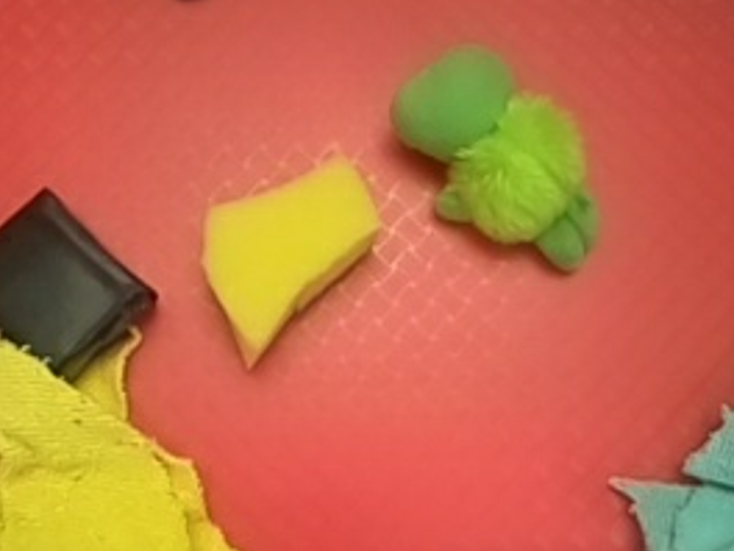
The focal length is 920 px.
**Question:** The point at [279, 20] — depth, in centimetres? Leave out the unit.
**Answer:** 33.6

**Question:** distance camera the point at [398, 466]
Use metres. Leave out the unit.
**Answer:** 0.308

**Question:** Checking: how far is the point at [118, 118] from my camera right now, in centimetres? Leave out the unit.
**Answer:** 32.7

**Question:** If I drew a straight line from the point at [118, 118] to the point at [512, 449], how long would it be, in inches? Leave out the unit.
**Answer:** 7.1

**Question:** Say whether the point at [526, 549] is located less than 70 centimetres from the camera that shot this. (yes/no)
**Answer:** yes

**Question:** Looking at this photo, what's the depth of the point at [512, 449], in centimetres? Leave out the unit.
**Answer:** 31.0

